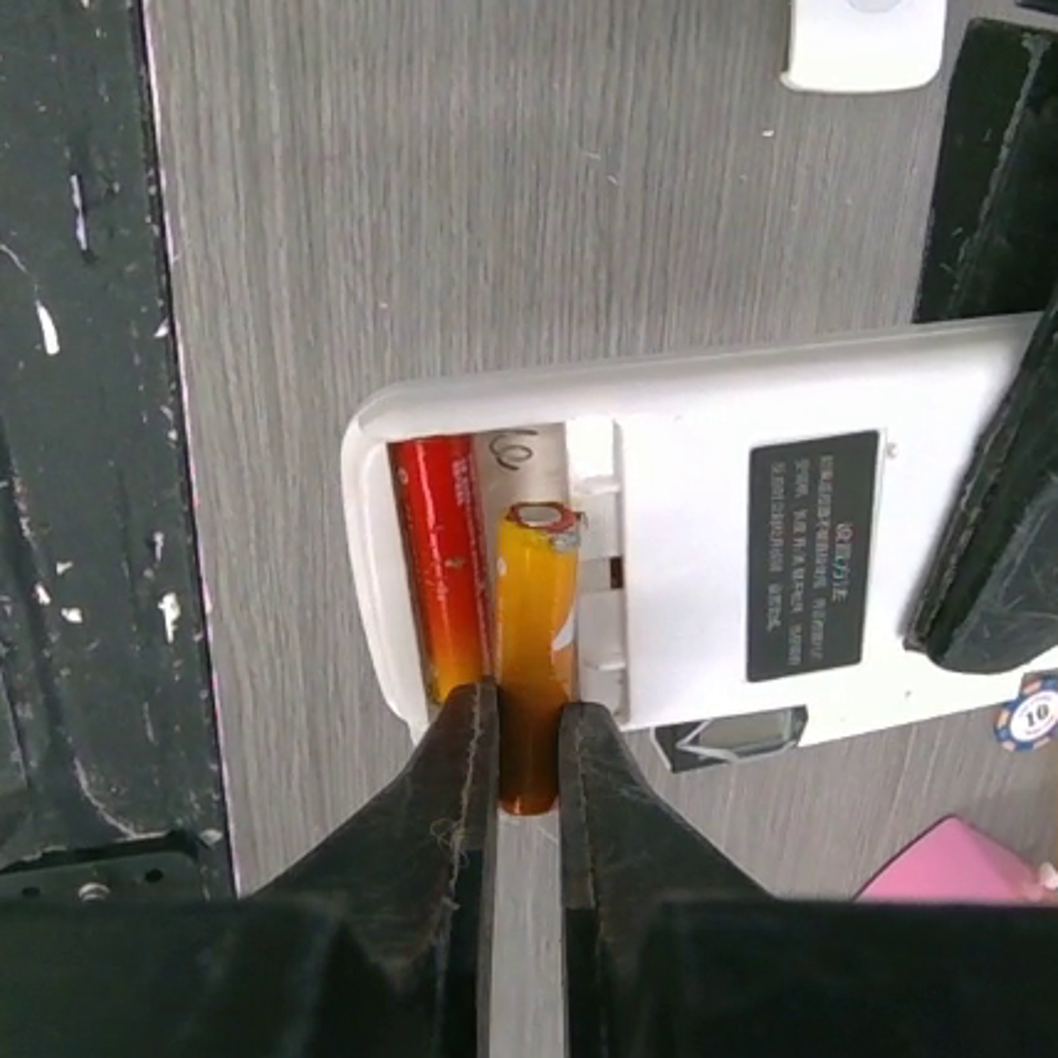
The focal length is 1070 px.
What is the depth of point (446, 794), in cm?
10.0
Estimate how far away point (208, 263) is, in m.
0.29
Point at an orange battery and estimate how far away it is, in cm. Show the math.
Pixel: (542, 527)
Endpoints: (495, 656), (574, 658)
Apparent size = sqrt((574 - 495)^2 + (658 - 656)^2) = 79 px
True size: about 1.0 cm
Distance from the camera = focal length * true size / apparent size = 1070 * 1.0 / 79 = 13.5 cm
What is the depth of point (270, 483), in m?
0.33
